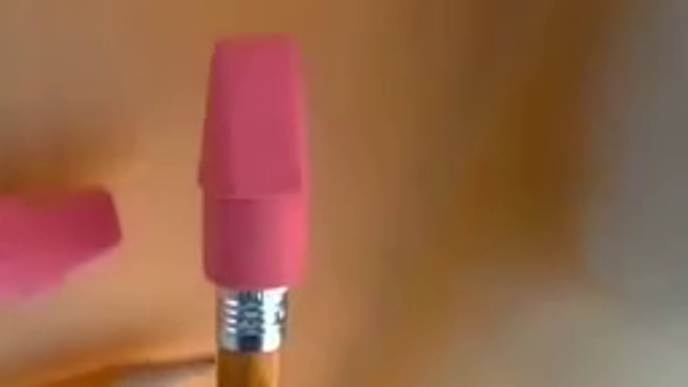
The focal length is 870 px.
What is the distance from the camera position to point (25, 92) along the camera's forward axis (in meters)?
0.095

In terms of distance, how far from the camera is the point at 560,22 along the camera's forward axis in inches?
4.23

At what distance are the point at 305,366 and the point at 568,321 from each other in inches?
1.63

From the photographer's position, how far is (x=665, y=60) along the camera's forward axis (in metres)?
0.115

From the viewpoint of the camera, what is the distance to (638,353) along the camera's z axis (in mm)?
154

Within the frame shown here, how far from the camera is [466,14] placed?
10.3cm

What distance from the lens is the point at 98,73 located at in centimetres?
9.6

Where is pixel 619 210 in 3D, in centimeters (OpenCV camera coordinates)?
(3.7, 0.3, 13.0)

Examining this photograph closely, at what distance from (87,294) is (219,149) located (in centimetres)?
4.4

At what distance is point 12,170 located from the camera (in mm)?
101

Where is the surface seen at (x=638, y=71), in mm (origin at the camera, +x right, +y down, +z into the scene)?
(34, -14, 115)

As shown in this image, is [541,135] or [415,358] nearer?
[541,135]

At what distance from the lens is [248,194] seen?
81mm

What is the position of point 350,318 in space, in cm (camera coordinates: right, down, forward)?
(0.1, 1.9, 13.0)

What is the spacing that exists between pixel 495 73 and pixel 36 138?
5.4cm

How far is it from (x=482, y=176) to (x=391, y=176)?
0.012 meters

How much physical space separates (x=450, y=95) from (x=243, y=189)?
0.037m

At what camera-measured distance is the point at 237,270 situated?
0.084 metres

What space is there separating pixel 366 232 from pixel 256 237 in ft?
0.130

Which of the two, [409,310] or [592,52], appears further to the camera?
[409,310]
